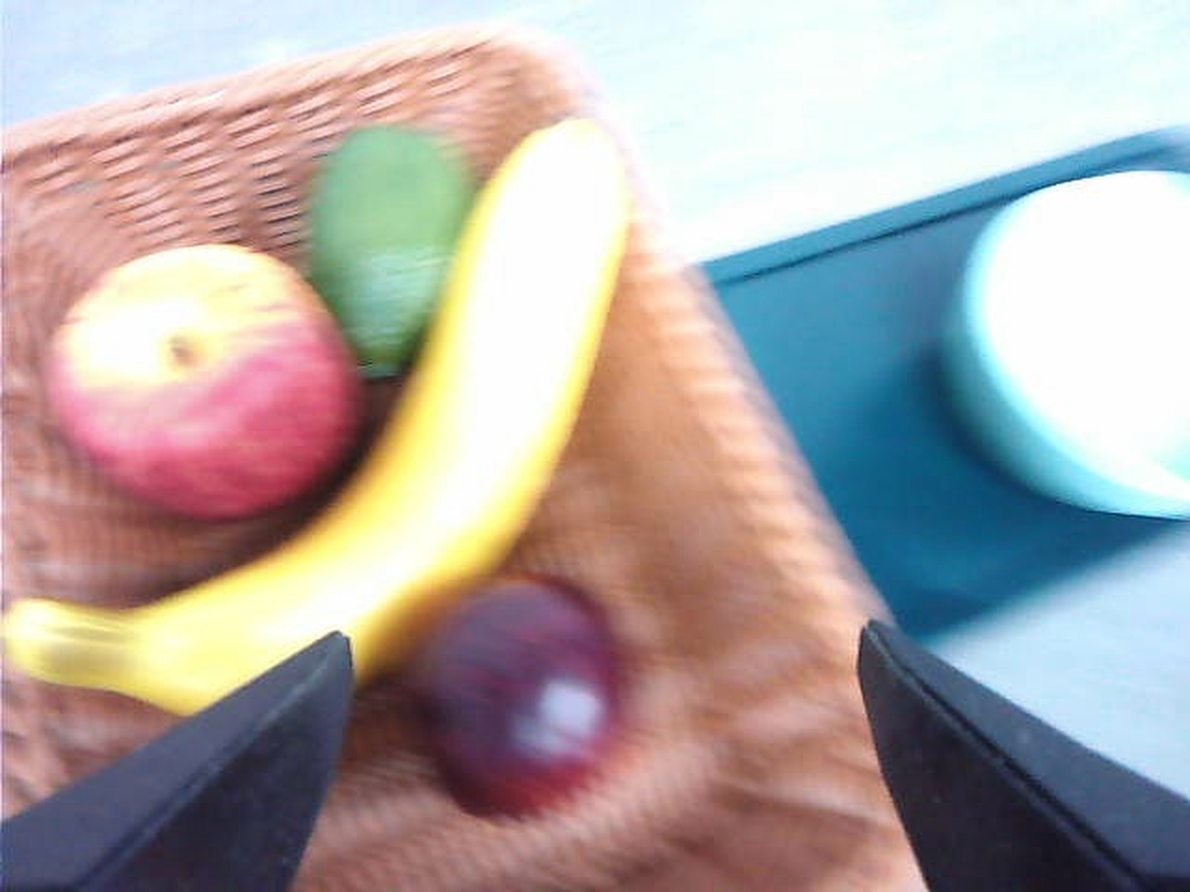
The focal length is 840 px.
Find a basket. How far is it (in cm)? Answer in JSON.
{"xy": [744, 616], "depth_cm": 23.4}
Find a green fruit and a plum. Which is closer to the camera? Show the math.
Green fruit: at (387, 240), depth ~ 24.8 cm
Plum: at (523, 694), depth ~ 19.2 cm
Depths: 19.2 < 24.8
Answer: plum
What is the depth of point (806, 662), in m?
0.22
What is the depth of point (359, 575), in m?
0.21
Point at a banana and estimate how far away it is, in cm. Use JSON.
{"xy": [449, 448], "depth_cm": 23.0}
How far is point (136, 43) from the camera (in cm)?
35.3
